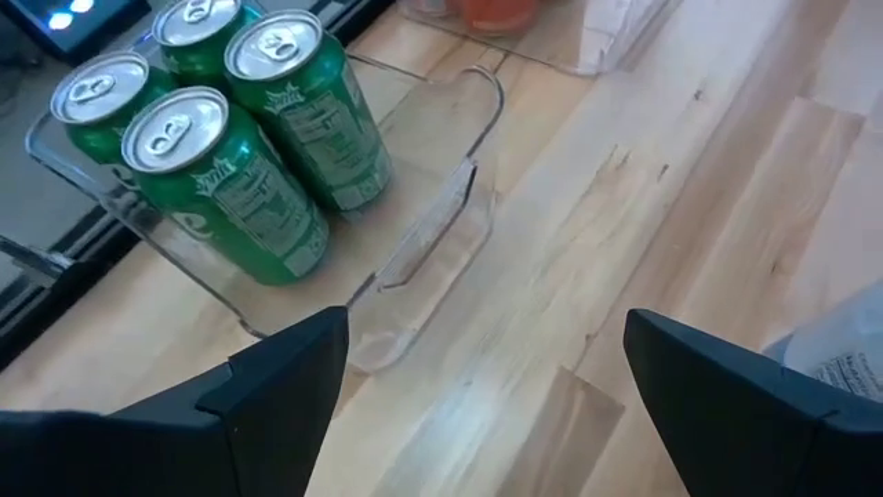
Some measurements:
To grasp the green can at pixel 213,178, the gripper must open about six centimetres.
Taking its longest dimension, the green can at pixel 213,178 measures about thirteen centimetres.
